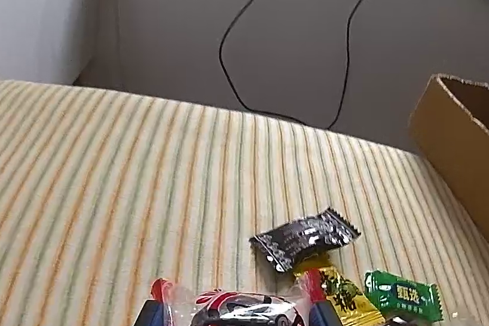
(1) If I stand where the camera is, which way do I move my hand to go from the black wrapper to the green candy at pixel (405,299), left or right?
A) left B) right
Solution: B
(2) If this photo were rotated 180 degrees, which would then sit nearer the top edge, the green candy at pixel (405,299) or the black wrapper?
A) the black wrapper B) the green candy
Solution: B
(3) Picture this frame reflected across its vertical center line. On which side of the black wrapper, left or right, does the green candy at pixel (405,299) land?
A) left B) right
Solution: A
